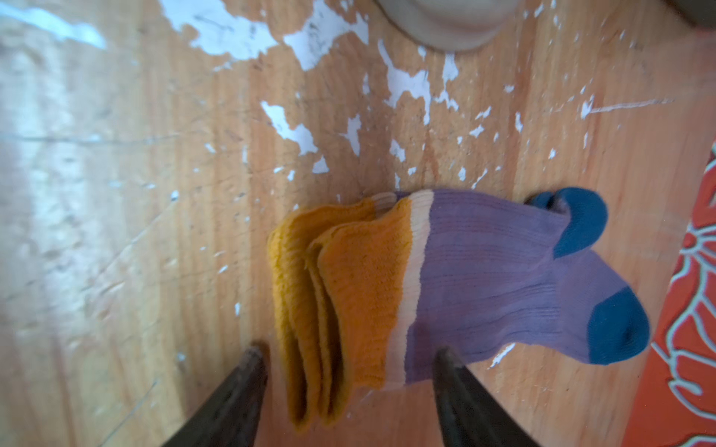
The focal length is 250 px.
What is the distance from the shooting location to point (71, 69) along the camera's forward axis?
61 millimetres

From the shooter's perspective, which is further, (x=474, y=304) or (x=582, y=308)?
(x=582, y=308)

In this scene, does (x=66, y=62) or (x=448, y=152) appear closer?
(x=66, y=62)

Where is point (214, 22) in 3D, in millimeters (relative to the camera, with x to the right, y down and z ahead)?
(-39, -53, 72)

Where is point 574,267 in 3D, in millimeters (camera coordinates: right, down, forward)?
(169, 36, 188)

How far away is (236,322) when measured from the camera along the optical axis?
92 millimetres

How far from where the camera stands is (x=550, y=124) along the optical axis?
6.24 inches

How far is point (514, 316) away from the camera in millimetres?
156

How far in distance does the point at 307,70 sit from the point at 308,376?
10.2 cm

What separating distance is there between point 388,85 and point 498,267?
0.105 metres

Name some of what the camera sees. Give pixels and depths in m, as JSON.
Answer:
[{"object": "purple sock", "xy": [496, 278], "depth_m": 0.138}]

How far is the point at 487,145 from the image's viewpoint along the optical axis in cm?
13.6

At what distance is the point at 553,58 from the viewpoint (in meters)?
0.147

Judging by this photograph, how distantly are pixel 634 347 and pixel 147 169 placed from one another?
355mm

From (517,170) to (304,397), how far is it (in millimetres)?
160

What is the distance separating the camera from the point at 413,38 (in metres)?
0.101

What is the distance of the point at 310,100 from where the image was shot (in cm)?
8.9

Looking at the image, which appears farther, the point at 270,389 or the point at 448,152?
the point at 448,152
